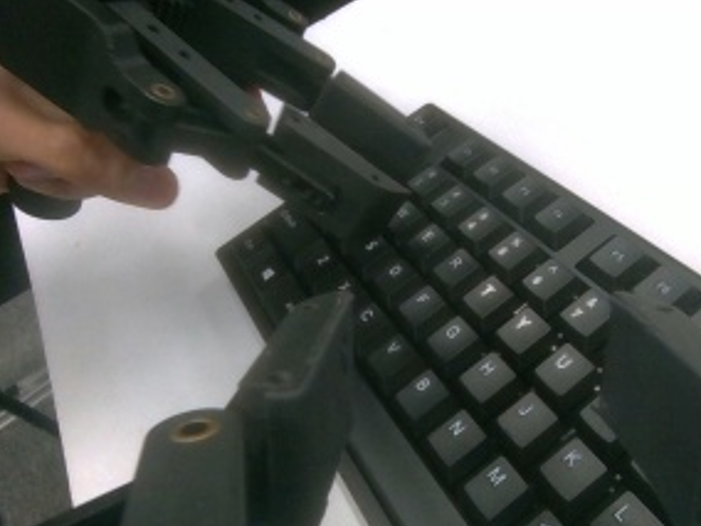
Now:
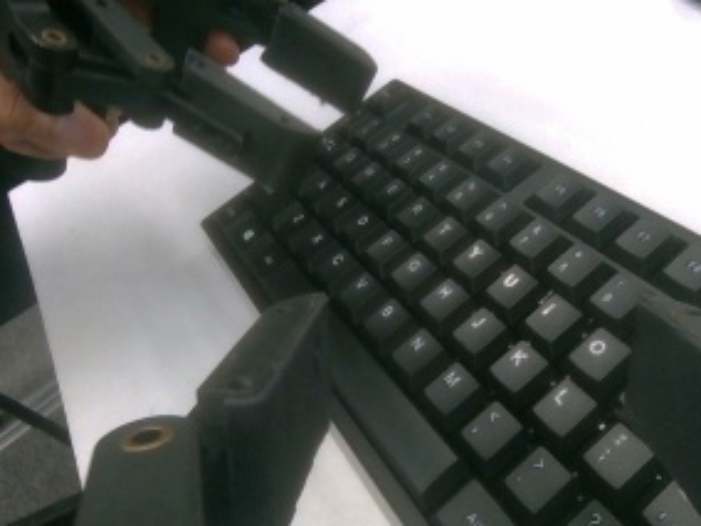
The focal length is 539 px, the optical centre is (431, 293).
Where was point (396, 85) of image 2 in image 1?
[431, 111]
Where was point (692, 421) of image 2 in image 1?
on the gripper
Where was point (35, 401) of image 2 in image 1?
[34, 382]
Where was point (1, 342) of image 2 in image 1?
[1, 319]
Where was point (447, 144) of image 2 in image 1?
[489, 188]
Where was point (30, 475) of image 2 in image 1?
[27, 458]
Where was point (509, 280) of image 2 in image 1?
[560, 361]
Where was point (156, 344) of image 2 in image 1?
[164, 386]
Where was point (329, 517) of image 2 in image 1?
out of view
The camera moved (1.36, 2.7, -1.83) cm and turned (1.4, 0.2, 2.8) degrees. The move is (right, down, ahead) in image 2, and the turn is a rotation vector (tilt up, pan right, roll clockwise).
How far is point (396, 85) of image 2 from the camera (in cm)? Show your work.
Same point in image 1: (431, 111)
Lens distortion: small
With the camera's turn undone = (431, 111) rotated by (-1.4, -0.2, -2.8) degrees = (421, 126)
Parallax in y = 126 - 85 = 41 px
Pixels from centre = 126 - 293 = -167 px
Depth = (focal length * move down - pixels from centre * move ahead) / parallax = (539 * 2.7 - (-167) * (-1.83)) / 41 = (1455.3 - 305.61) / 41 = 1149.69 / 41 = 28.0 cm
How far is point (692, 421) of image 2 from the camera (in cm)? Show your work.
Same point in image 1: it moves with the camera, so can't triangulate
Depth ≈ 8.2 cm
